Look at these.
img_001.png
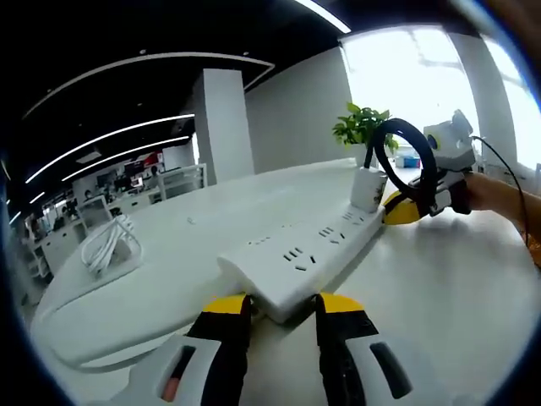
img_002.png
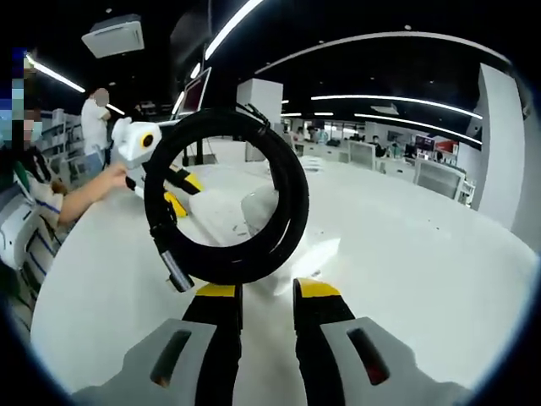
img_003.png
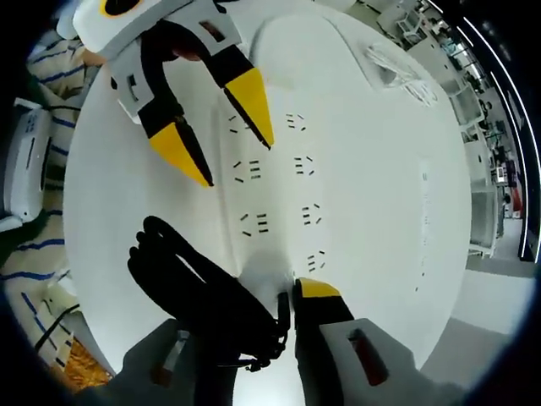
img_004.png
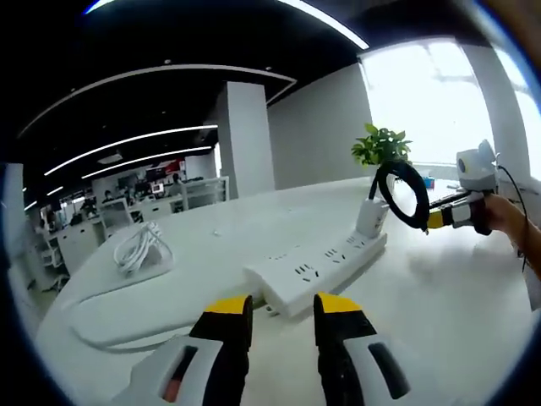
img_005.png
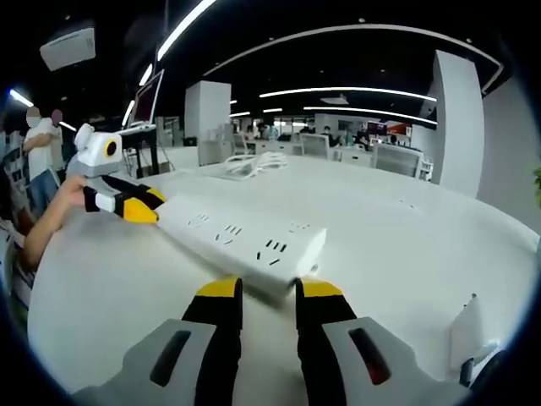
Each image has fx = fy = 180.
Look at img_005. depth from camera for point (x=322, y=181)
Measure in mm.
466 mm.

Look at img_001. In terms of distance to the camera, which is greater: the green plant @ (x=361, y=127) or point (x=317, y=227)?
The green plant @ (x=361, y=127).

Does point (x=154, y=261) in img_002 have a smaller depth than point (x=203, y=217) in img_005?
Yes.

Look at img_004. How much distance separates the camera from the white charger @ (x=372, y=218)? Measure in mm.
217 mm.

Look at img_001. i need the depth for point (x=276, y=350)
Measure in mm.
83 mm.

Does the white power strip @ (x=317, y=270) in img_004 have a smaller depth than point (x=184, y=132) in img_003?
No.

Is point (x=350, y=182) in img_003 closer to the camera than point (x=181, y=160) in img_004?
Yes.

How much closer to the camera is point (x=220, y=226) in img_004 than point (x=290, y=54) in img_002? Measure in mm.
2285 mm.

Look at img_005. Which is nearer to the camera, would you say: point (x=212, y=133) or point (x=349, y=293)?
Point (x=349, y=293).

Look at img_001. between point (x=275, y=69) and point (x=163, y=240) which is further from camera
Point (x=275, y=69).

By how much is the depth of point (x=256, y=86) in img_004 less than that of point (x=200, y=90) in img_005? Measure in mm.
1036 mm.

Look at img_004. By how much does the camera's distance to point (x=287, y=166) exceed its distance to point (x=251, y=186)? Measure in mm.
678 mm.

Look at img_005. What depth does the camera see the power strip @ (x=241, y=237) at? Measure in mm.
161 mm.

